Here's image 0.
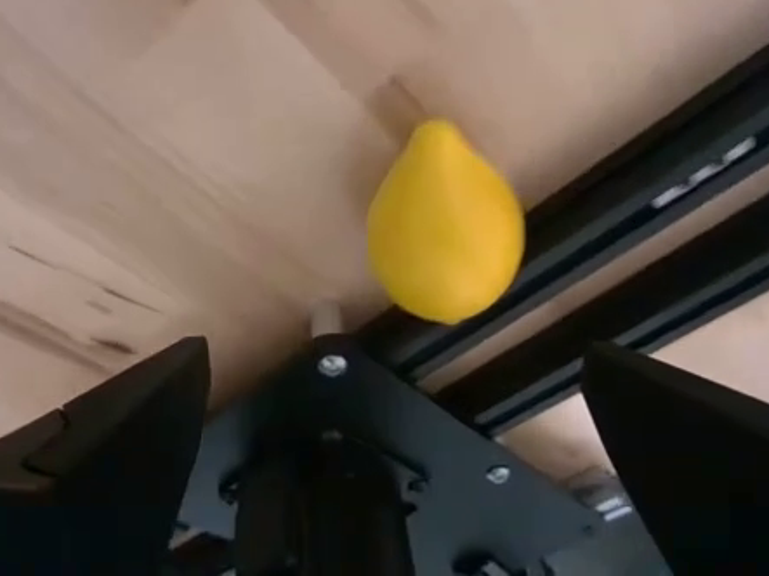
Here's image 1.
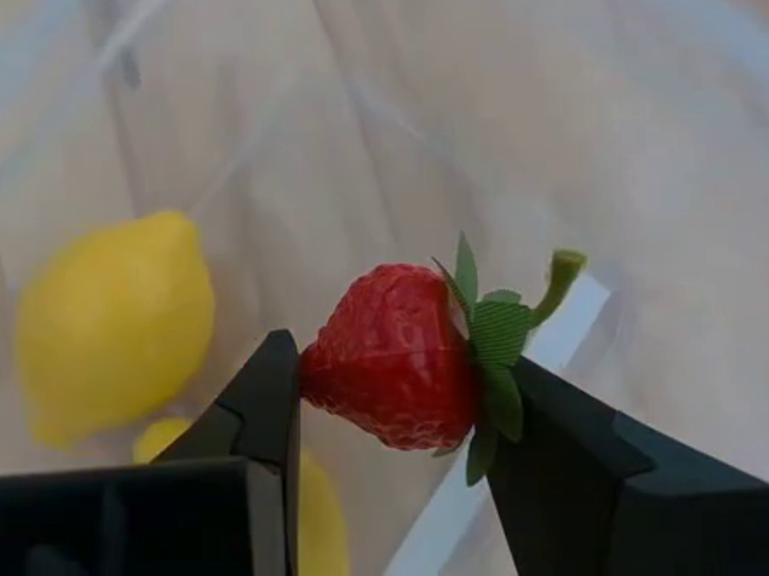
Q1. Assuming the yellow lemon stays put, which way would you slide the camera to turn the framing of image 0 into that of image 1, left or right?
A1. right

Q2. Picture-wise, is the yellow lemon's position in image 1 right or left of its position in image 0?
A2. left

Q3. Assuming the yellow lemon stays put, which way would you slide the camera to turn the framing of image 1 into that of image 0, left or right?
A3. left

